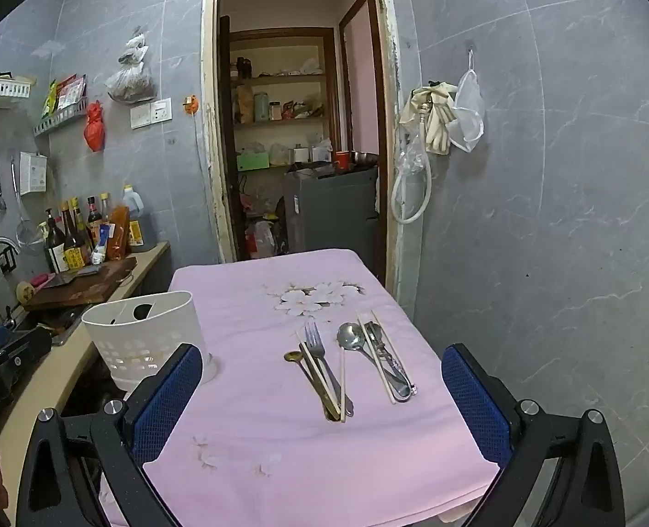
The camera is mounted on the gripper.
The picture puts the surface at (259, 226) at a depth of 200 centimetres.
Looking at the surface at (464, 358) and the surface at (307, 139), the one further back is the surface at (307, 139).
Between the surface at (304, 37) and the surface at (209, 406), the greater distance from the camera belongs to the surface at (304, 37).
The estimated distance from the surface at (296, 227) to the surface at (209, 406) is 138 centimetres.
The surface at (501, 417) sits 6 centimetres from the camera.
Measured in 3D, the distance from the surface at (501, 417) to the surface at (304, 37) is 256 centimetres.
